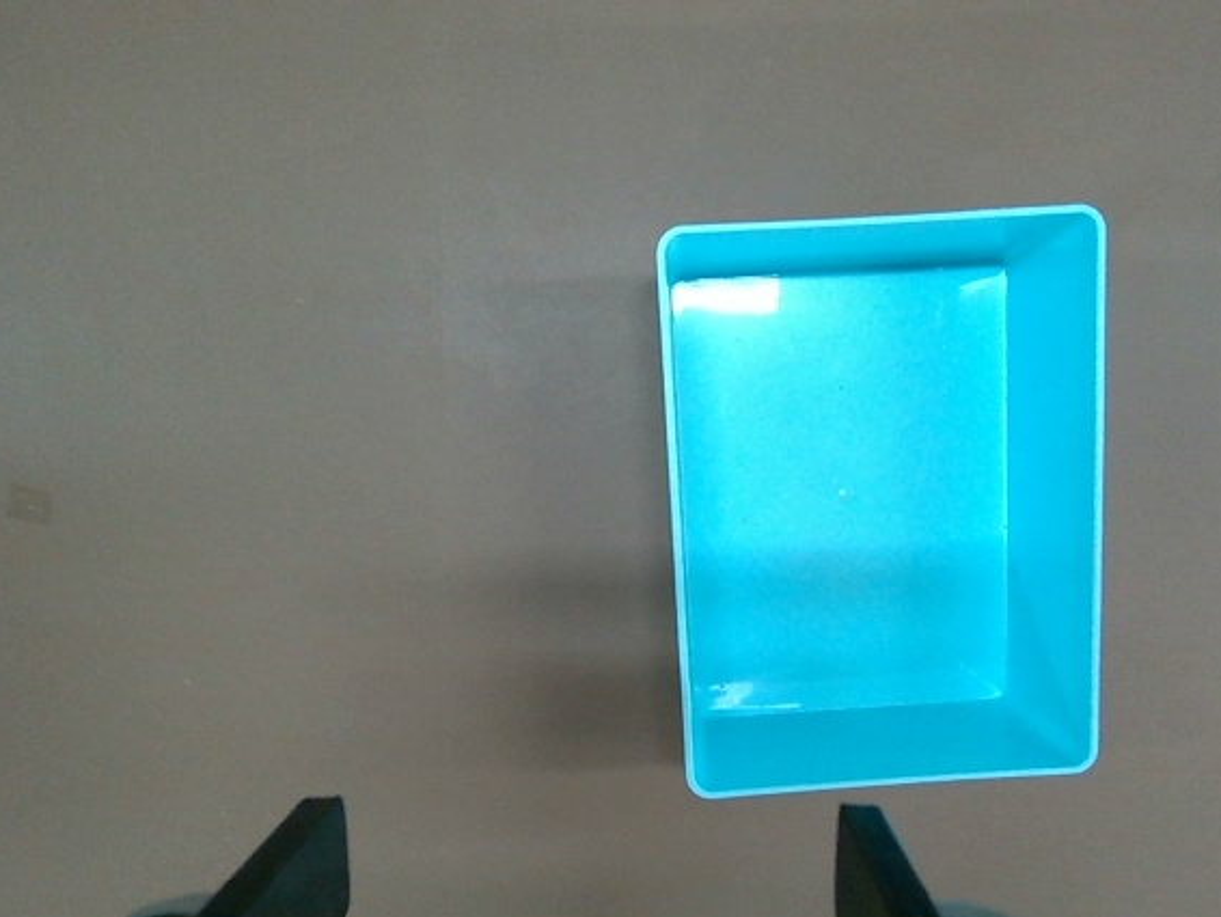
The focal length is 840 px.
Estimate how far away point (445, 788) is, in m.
0.584
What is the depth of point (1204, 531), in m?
0.571
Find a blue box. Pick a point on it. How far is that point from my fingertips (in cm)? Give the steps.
Where the fingertips would meet: at (599, 825), depth ≈ 16.4 cm
Blue box: at (887, 382), depth ≈ 55.5 cm
Ahead = object depth − fingertip depth = 55.5 − 16.4 = 39.1 cm
Right of the fingertips ≈ 16.6 cm
Down from the fingertips ≈ -15.2 cm
Total distance = √(ahead² + right² + down²) = √(39.1² + 16.6² + (-15.2)²) = 45.1 cm
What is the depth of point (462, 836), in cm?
58.8
